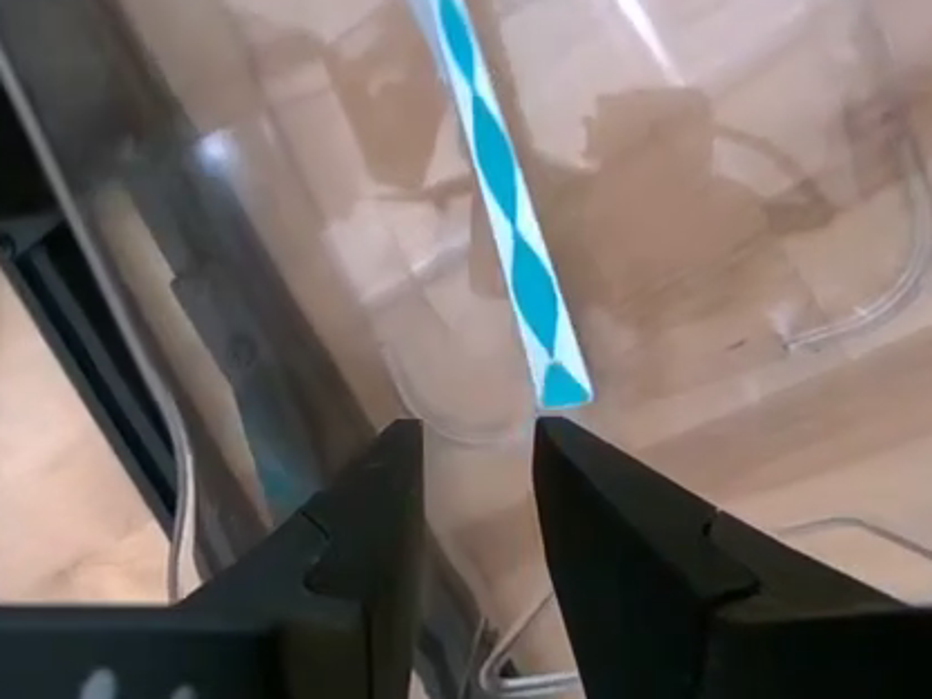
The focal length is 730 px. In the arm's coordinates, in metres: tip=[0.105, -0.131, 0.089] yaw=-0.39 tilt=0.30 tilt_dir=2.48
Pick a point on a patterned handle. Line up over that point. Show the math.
Patterned handle: pixel (543, 317)
Spot straight below the gripper: (544, 308)
Error right in the image: about 0.000 m
Error up in the image: about -0.002 m
Image right, in the arm's axes = (cos(yaw), sin(yaw)) = (cos(-0.39), sin(-0.39)) = (0.925, -0.380)
Image up, in the arm's axes = (-sin(yaw), cos(yaw)) = (0.380, 0.925)
Move = error right * image right + error up * image up = 0.000 * (0.925, -0.380) + (-0.002) * (0.380, 0.925) = (-0.001, -0.002) m
Goal = tip + move = (0.105, -0.131) + (-0.001, -0.002) = (0.104, -0.133) m
Length of the move = sqrt((-0.001)^2 + (-0.002)^2) = 0.002 m
Lined up to begin with (within 0.02 m)? 0.002 < 0.02, so yes
